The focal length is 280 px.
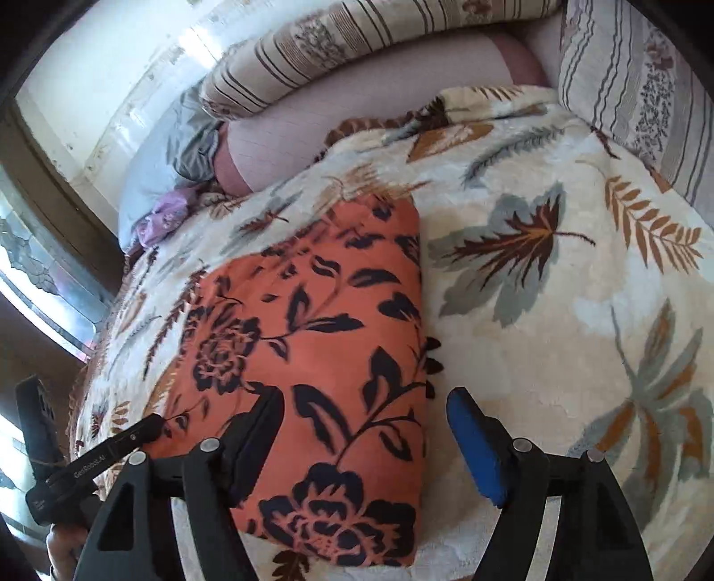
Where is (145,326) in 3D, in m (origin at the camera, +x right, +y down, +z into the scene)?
(-0.390, 0.020, 0.378)

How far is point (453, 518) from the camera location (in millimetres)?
110

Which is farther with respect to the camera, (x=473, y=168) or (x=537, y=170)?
(x=473, y=168)

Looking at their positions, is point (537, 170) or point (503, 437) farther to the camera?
point (537, 170)

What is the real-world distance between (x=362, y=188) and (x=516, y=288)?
0.815 feet

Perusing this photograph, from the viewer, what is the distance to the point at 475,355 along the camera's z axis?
0.16 m

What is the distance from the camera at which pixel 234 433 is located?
7.6 centimetres

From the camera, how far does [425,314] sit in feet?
0.64

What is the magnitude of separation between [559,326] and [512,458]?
0.13m

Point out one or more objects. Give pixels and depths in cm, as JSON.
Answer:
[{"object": "pale pinkish sheet", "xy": [312, 130], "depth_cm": 45.6}]

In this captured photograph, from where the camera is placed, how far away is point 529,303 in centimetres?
16.7

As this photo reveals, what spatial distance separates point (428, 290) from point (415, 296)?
0.04 m

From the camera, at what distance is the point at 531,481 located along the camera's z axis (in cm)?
5.3

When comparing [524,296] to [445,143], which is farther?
[445,143]

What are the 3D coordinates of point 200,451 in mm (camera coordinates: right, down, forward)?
(-49, 41, 64)

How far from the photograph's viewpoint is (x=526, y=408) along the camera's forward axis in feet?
0.43

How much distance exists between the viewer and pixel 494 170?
0.27m

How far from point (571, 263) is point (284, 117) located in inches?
22.33
